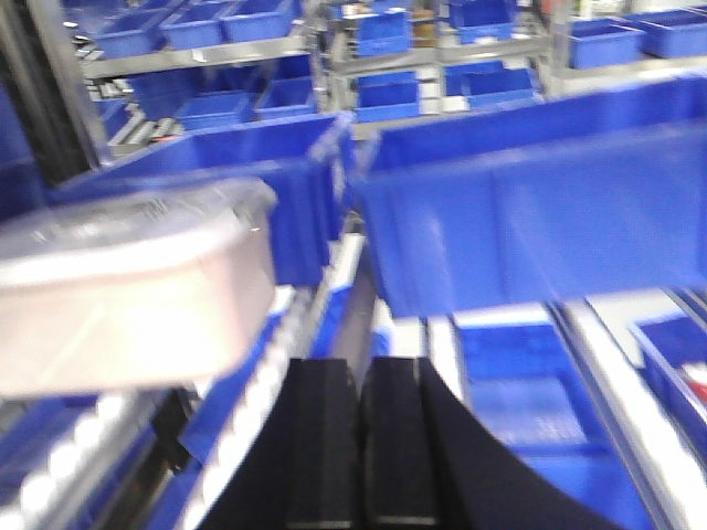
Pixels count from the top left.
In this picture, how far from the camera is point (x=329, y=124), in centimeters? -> approximately 100.0 cm
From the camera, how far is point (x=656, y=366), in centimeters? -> approximately 109.4 cm
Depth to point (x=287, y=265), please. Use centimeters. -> approximately 65.4 cm
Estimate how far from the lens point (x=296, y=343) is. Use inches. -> approximately 22.7 in
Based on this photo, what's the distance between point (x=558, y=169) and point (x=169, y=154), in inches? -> approximately 26.4 in
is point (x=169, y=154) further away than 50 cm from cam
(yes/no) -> yes
